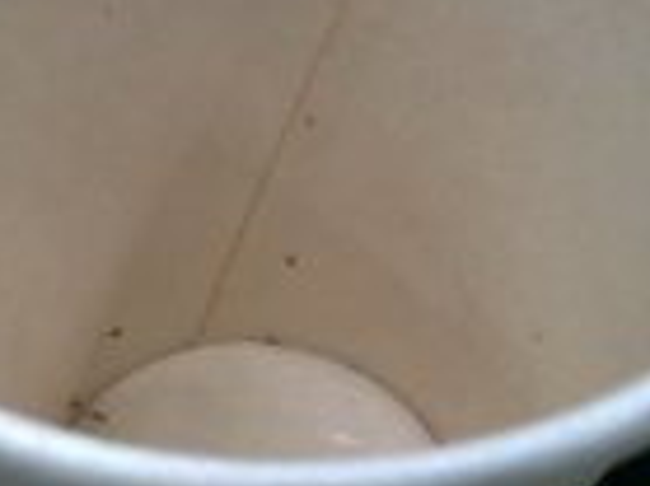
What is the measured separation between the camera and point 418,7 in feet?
0.324

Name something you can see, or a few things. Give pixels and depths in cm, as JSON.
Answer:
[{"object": "paper cup", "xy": [282, 235], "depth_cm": 13.7}]

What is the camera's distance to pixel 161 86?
0.111 meters

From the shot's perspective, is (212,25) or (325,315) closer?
(212,25)

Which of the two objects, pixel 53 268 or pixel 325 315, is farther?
pixel 325 315

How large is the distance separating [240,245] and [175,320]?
0.016m

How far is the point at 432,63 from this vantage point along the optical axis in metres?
0.102

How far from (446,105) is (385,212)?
2.3 centimetres

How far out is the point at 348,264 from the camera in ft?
0.444

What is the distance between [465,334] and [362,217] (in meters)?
0.019

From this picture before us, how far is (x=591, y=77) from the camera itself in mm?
90

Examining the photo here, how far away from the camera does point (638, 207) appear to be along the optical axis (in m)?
0.086

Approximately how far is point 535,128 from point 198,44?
36 mm

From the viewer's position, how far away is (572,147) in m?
0.093

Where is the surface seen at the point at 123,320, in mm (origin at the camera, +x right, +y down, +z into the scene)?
(-28, 11, 138)

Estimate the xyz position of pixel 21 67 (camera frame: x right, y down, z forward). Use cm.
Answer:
(-2.8, -1.6, 9.2)

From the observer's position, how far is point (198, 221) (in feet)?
0.436
